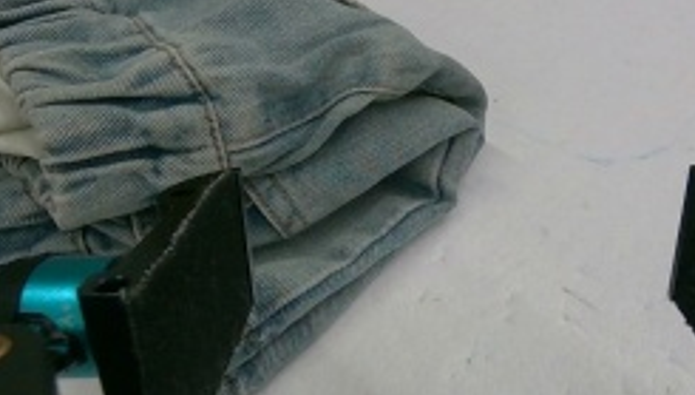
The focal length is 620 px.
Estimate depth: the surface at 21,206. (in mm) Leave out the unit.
192
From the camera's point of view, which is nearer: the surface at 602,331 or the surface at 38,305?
surface at 38,305
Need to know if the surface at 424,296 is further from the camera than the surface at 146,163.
Yes.
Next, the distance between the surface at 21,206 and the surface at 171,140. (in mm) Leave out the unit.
54
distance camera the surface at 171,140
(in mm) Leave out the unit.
174
